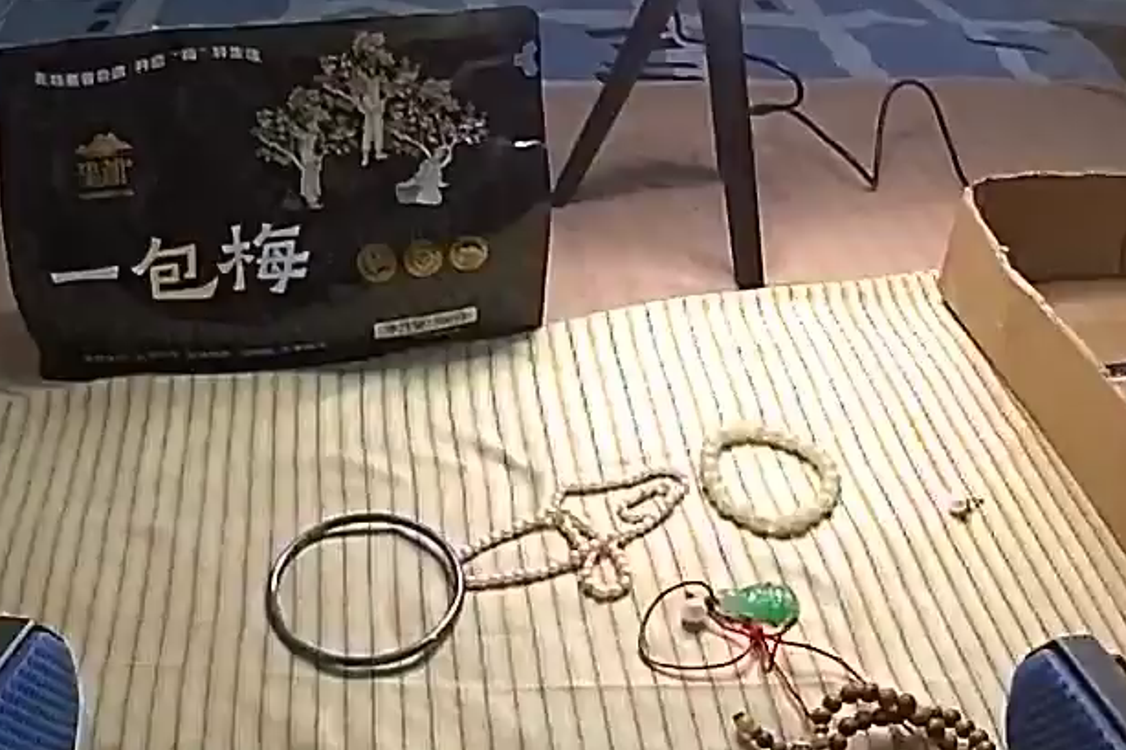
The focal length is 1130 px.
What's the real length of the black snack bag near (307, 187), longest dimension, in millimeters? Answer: approx. 236 millimetres
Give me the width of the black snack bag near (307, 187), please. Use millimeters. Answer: approx. 147 millimetres
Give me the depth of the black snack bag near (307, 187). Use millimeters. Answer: approx. 472 millimetres
